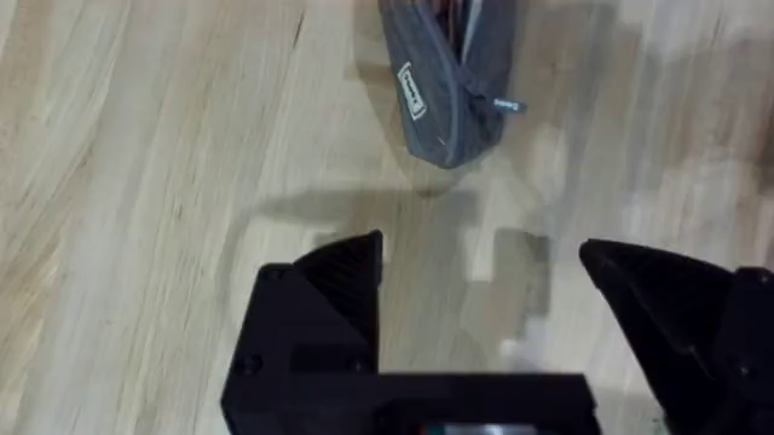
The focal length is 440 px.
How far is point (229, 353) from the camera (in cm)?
34.7
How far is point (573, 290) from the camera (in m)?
0.355
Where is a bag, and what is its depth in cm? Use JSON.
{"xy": [448, 35], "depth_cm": 28.0}
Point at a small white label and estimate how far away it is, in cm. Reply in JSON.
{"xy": [417, 108], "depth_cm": 32.2}
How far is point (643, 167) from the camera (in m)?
0.363
